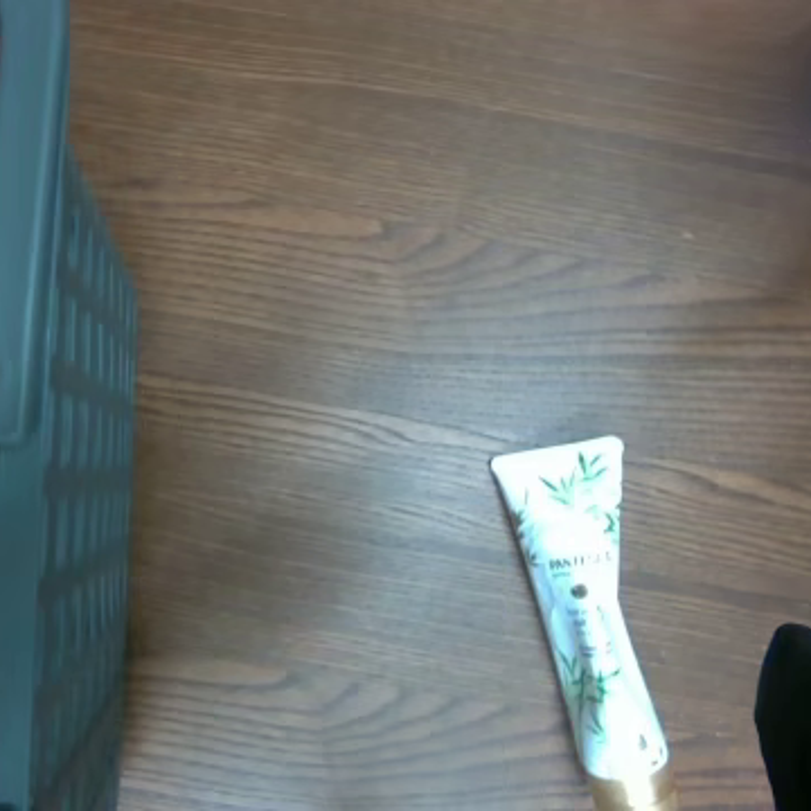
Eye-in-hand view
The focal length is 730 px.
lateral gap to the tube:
right 119 mm
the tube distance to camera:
434 mm
